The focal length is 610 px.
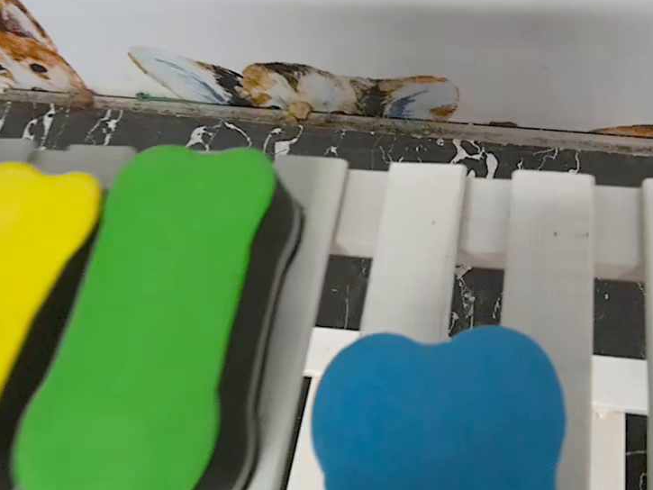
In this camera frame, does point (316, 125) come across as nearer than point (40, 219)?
No

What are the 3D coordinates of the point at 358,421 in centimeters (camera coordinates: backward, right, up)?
(-9.5, 0.6, -2.5)

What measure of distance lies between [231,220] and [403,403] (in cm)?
6.0

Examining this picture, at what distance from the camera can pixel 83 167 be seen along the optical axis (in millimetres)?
191

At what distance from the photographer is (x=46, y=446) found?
12.6cm

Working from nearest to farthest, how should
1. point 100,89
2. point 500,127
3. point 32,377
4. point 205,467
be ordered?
point 205,467 < point 32,377 < point 500,127 < point 100,89

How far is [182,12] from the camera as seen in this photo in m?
0.52

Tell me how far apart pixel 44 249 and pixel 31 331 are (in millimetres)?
17

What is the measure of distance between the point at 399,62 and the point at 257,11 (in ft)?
0.39

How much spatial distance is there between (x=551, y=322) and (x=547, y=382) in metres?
0.05

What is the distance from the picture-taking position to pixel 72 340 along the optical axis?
13.5cm

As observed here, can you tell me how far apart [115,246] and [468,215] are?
0.08 metres

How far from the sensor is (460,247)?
5.70 inches

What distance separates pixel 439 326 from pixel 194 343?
5.1 centimetres

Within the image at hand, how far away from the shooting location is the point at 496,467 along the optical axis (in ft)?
0.28

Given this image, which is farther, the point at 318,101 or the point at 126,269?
the point at 318,101

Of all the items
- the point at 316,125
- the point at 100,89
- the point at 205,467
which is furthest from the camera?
the point at 100,89

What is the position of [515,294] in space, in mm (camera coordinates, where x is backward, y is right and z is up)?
(-135, 44, -11)

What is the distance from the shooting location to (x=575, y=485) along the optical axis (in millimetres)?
112

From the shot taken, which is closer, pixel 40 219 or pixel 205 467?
pixel 205 467

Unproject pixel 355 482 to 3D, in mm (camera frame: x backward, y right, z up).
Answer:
(-93, 5, -33)

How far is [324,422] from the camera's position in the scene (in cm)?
9.7

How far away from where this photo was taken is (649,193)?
5.29 inches
